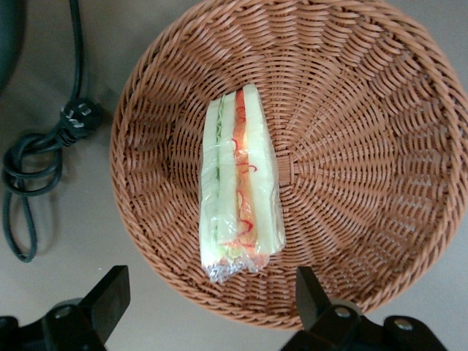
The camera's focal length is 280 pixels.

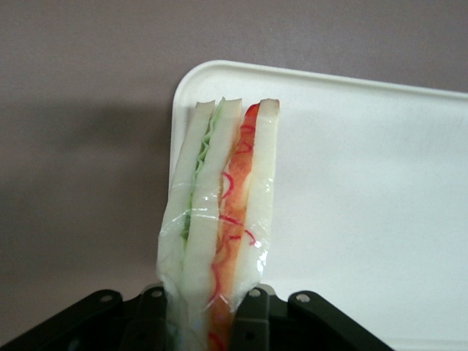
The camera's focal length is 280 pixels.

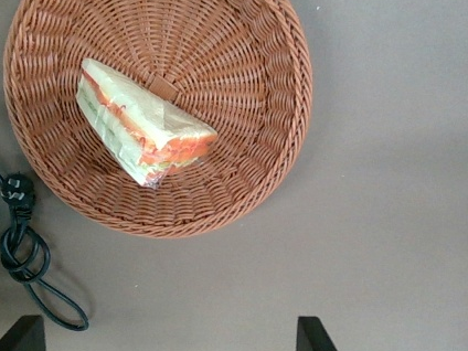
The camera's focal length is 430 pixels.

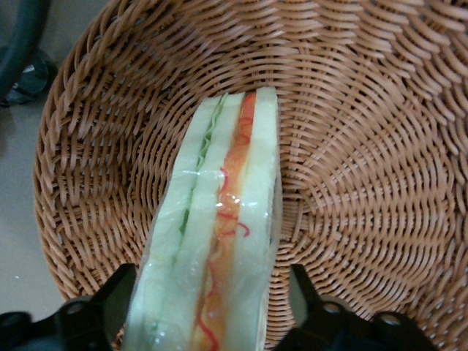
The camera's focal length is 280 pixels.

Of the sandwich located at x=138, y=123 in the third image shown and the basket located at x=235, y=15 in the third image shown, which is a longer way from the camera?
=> basket
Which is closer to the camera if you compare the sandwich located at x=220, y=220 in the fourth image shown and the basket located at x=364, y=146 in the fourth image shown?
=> sandwich
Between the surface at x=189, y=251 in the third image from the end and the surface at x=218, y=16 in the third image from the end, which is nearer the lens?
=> surface at x=189, y=251 in the third image from the end
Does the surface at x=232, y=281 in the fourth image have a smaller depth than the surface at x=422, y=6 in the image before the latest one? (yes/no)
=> Yes
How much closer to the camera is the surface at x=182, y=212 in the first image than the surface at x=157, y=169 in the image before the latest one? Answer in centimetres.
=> 4.9
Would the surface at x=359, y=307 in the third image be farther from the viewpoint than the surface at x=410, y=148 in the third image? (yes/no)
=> Yes
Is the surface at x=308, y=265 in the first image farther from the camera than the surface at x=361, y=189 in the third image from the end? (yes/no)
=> Yes
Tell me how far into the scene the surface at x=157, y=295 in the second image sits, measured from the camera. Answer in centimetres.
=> 10.9
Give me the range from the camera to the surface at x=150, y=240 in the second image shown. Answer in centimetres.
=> 24.3
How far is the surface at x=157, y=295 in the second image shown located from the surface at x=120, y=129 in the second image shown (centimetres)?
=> 14.5
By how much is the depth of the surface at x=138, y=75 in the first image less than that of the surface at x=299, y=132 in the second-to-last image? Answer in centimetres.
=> 18.4
